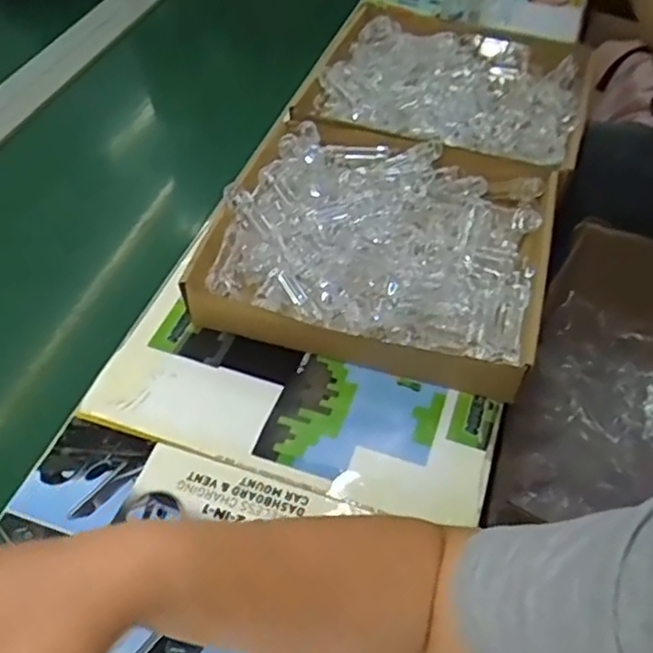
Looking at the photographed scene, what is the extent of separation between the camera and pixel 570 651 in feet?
0.980

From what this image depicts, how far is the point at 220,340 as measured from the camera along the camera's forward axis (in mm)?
603

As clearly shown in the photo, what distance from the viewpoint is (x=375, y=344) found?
1.780ft

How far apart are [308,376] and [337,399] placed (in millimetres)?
37

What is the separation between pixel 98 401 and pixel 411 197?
353 mm

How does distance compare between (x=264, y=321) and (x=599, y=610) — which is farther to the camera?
(x=264, y=321)

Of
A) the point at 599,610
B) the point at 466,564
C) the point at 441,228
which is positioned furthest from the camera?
the point at 441,228

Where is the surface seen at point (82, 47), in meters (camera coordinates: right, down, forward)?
(-0.358, -0.410, 0.960)

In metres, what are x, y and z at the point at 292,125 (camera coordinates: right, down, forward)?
(-0.039, -0.227, 0.737)

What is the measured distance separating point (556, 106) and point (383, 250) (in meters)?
0.357

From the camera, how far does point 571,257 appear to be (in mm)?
881

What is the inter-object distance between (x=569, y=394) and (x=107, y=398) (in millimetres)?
556

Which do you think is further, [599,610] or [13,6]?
[13,6]

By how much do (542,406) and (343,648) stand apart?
56.5 cm

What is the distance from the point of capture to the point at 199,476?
51.2cm

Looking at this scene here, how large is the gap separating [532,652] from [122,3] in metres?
1.106

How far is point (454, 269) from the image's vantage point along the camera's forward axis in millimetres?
577

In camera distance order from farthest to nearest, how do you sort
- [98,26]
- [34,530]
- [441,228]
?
[98,26] > [441,228] > [34,530]

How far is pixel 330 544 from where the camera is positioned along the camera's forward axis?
318mm

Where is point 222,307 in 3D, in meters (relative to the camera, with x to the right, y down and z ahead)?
(-0.091, -0.016, 0.567)

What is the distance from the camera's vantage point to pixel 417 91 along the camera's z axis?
0.782 meters

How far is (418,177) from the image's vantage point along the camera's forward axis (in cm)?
65.4
